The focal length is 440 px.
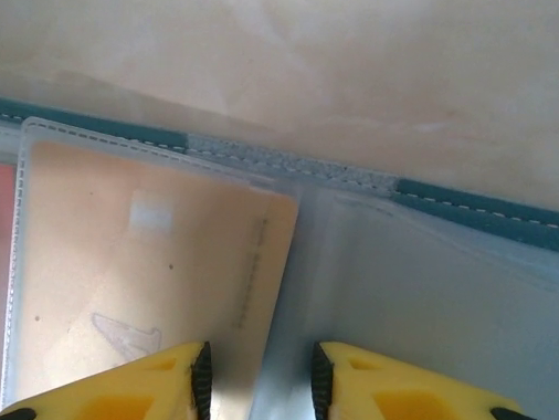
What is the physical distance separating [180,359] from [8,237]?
5.3cm

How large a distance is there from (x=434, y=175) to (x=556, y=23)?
3.1 cm

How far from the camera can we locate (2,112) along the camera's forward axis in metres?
0.095

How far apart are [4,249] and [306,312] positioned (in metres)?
0.072

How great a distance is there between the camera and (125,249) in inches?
3.62

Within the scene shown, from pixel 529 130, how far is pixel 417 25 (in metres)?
0.027

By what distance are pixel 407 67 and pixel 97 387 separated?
0.250 feet

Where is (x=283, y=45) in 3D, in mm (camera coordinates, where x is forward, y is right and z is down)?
(82, 1, -31)

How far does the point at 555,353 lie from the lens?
0.279ft

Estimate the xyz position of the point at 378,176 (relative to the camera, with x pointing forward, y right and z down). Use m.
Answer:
(0.084, 0.019, -0.006)

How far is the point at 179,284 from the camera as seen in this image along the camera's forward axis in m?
0.092

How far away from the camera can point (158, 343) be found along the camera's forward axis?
0.096 meters

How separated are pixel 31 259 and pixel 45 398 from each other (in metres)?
0.043

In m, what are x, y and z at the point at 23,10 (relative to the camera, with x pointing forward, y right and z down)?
(0.090, -0.055, -0.043)

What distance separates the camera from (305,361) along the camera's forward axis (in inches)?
3.69

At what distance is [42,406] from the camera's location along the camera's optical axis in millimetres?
63

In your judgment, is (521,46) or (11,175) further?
(11,175)

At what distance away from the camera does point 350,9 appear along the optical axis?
0.256 feet

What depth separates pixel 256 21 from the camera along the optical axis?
0.082m
